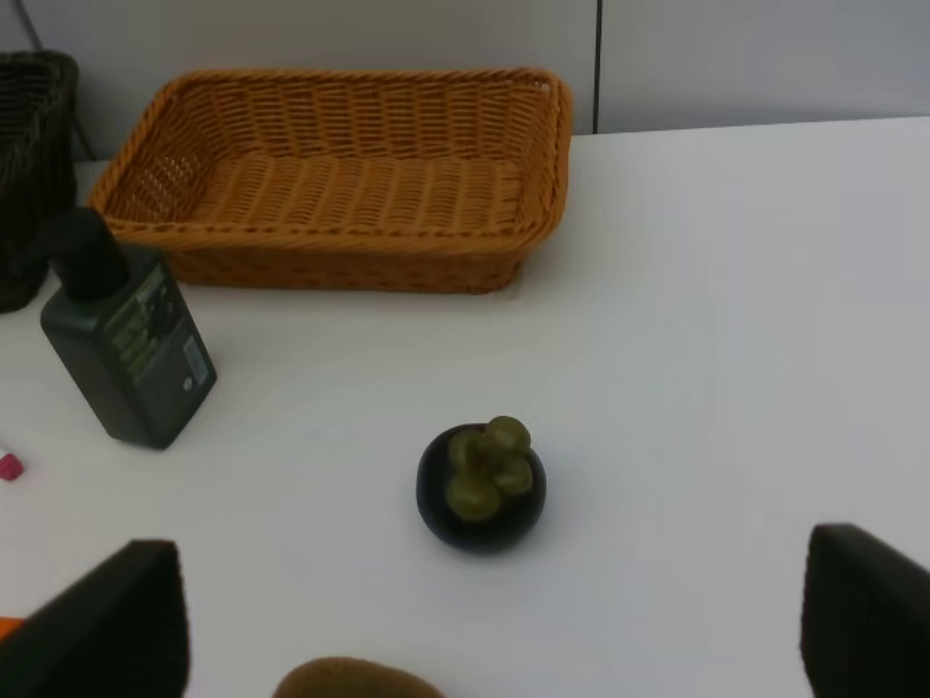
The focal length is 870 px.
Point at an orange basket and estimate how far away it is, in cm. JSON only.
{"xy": [336, 175], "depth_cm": 67.9}
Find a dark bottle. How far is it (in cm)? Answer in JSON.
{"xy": [128, 339], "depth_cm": 44.2}
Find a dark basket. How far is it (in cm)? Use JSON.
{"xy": [32, 146], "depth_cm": 59.8}
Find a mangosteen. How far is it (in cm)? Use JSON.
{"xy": [480, 484], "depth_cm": 40.4}
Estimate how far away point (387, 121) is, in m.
0.668
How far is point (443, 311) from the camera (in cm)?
55.9
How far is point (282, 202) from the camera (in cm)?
66.1
